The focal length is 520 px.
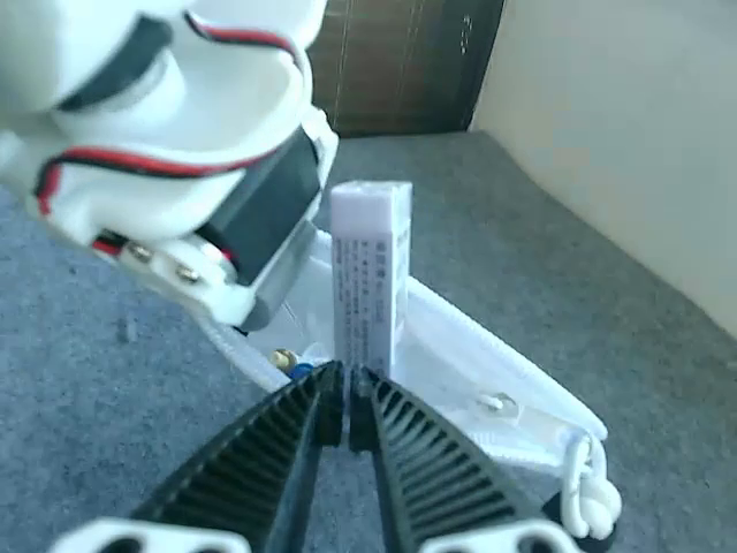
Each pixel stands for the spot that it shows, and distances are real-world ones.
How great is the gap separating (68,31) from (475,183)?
0.564 meters

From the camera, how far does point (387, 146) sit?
0.644 metres

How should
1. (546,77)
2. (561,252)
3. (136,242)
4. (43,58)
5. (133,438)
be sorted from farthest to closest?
(546,77), (561,252), (133,438), (136,242), (43,58)

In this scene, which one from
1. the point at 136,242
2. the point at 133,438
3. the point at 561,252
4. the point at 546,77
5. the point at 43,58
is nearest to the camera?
the point at 43,58

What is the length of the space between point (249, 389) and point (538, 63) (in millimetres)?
515

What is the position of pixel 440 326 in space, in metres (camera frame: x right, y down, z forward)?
(0.016, 0.014, 0.148)

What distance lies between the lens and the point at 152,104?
0.087 metres

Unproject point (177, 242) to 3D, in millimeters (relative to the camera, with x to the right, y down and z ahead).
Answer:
(-35, -6, 90)

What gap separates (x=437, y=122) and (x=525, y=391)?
66.4cm

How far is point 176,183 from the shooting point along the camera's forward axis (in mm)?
83

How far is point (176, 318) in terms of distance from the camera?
369mm

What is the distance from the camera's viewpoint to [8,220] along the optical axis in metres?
0.424

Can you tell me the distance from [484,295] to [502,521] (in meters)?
0.374

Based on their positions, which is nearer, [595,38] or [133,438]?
[133,438]

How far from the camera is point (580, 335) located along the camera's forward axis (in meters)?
0.424

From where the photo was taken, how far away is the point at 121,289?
0.383 m

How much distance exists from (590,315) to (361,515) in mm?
270

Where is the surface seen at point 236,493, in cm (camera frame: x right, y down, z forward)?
(-2.4, 3.5, 8.5)

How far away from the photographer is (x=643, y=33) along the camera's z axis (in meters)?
0.498

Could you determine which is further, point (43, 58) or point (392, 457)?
point (392, 457)

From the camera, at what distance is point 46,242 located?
411 mm

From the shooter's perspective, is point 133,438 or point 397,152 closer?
point 133,438

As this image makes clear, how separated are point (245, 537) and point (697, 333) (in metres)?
0.474
